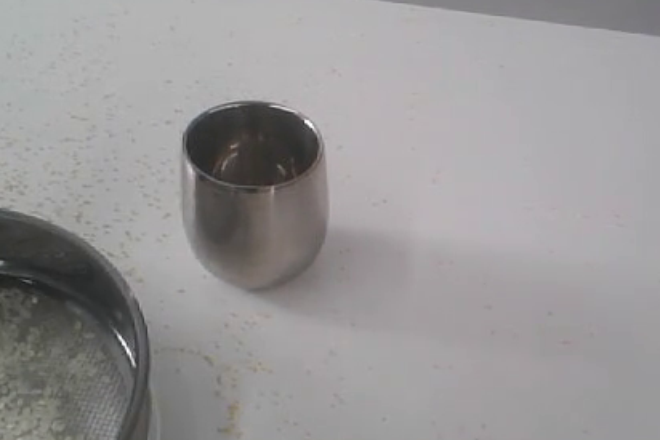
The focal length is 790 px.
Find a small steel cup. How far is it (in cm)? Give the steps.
Position in the image: (279, 197)
Opposite edges: (255, 101), (255, 288)
Apparent size = 288 - 101 = 187 px
True size ≈ 9.3 cm
Depth = focal length * true size / apparent size = 790 * 9.3 / 187 = 39.3 cm
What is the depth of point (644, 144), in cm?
51.1
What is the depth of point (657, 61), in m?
0.573
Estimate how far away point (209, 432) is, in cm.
35.8
